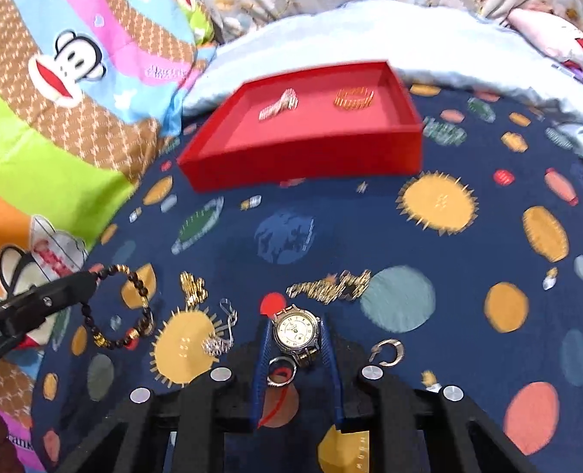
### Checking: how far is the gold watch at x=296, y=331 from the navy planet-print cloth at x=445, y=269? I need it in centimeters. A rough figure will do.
Approx. 12 cm.

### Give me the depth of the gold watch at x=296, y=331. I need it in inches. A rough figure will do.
Approx. 5 in.

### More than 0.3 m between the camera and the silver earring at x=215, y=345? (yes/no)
No.

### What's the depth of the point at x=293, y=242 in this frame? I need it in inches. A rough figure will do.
Approx. 8 in.

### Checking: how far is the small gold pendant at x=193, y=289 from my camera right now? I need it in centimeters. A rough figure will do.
Approx. 21 cm.

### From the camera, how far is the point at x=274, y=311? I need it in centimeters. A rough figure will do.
Approx. 18 cm.

